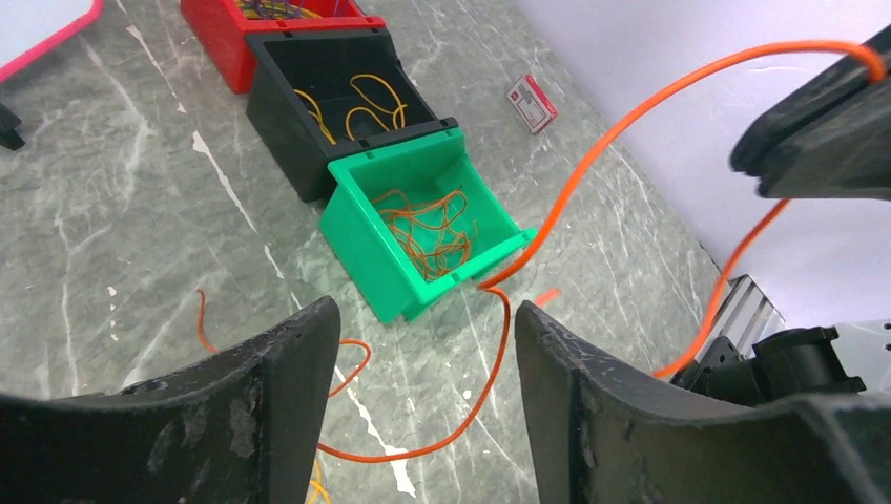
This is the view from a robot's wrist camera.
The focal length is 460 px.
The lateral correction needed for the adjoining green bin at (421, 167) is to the left.
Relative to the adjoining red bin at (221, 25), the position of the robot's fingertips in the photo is lower.
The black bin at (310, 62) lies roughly 319 millimetres from the fingertips.
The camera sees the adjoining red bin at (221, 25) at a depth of 360 millimetres.
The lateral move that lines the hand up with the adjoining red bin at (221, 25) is 176 millimetres left.
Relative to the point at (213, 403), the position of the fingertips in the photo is higher.
